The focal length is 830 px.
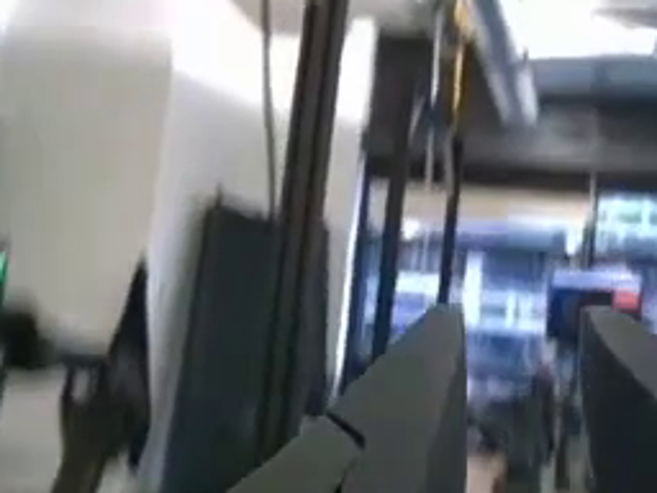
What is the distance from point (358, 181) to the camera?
525.4cm

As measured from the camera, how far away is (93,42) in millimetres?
4982

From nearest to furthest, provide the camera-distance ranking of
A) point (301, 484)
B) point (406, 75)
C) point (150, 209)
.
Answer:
point (301, 484) → point (150, 209) → point (406, 75)

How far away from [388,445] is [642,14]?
457.1 centimetres

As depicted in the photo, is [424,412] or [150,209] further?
[150,209]

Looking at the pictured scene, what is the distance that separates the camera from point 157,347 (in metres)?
4.826

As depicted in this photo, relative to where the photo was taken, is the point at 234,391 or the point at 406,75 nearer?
the point at 234,391

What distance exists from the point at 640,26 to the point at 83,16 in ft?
10.373

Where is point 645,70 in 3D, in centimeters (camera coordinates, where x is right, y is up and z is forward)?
(181.0, 100.5, 454.9)

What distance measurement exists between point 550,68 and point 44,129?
2880mm

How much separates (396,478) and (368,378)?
19 mm

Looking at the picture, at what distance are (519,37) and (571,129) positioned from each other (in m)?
0.892

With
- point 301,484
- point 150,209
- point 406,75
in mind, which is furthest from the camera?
point 406,75

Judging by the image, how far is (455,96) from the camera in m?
5.105

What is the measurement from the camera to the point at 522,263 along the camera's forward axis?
479.2 cm

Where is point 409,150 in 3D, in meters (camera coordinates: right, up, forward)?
(0.505, 0.591, 5.123)

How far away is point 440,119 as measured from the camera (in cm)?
509.0

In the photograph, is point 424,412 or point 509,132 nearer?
point 424,412

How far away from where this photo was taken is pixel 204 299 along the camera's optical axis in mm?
5044

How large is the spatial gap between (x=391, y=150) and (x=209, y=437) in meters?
1.977

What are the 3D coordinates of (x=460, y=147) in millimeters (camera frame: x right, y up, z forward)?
(816, 605, 5074)

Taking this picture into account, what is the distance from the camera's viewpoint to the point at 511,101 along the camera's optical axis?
4699 millimetres

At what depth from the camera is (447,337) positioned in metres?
0.093
